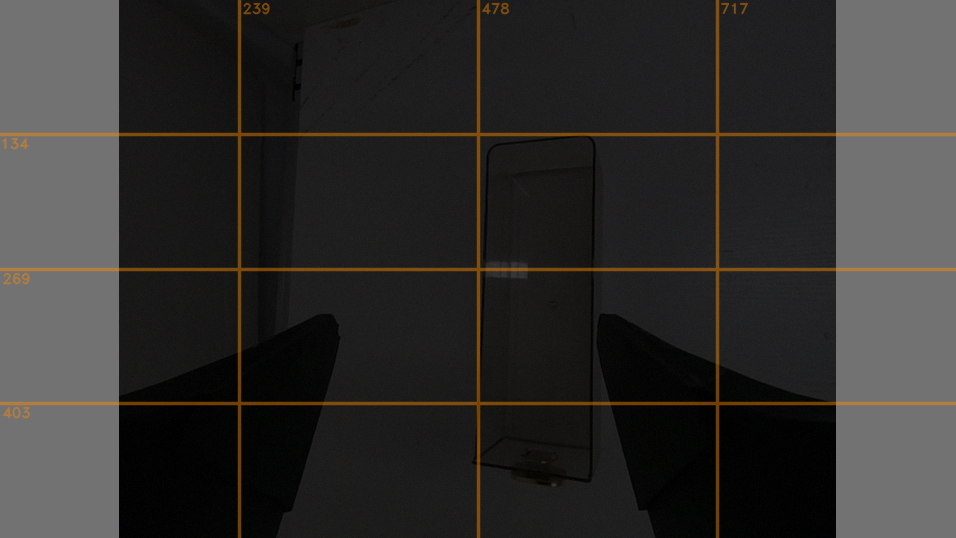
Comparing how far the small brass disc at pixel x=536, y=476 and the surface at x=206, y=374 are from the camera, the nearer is the surface at x=206, y=374.
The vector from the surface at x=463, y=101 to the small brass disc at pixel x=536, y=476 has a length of 0.319 metres.
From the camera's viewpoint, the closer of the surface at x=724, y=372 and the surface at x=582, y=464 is the surface at x=724, y=372.
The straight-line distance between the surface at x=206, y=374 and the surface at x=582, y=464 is 0.276 metres.
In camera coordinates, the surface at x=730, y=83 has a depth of 0.323 metres.
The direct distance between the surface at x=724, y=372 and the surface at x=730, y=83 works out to 0.313 metres.
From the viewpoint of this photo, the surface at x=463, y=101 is 0.401 metres away.
